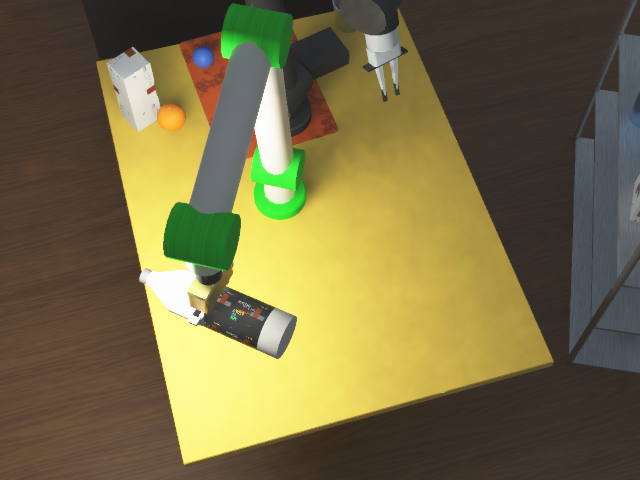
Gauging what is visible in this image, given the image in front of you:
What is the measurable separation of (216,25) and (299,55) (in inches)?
26.69

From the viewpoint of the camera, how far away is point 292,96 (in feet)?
7.39

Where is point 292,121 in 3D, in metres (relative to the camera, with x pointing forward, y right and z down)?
(2.342, -0.070, -0.300)

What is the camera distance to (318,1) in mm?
3046

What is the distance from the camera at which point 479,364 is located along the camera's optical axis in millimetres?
2063

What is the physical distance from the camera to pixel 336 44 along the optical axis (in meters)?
2.45

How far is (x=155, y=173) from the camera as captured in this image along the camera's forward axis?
230.6 cm

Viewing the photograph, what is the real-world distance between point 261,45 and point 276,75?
12.7 centimetres

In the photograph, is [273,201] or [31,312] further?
[31,312]

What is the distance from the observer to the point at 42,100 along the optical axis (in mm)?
3184

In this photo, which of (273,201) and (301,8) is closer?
(273,201)

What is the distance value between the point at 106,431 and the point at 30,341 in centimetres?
37.5

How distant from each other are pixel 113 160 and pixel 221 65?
2.468 ft

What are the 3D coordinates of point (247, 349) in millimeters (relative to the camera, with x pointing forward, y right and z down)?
(2076, -163, 246)

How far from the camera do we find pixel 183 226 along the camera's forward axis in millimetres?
1515

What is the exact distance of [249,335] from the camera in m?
1.71

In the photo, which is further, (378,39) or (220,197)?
(378,39)
